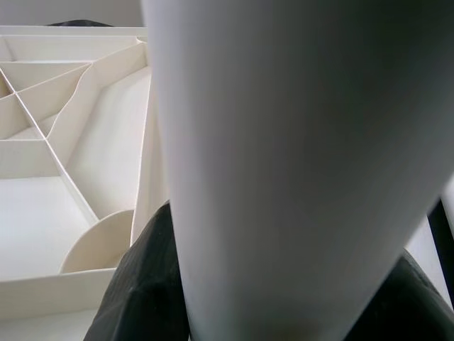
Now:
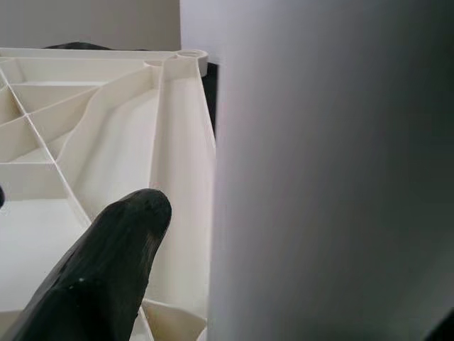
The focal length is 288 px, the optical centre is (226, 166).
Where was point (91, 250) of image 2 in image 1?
on the gripper
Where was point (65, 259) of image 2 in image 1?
on the gripper
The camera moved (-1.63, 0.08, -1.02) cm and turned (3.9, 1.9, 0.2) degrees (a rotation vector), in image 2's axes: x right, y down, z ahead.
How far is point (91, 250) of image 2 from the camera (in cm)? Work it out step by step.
Match in image 1: it moves with the camera, so can't triangulate
Estimated depth ≈ 6.1 cm
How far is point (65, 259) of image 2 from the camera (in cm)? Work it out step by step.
Match in image 1: it moves with the camera, so can't triangulate
Estimated depth ≈ 6.1 cm
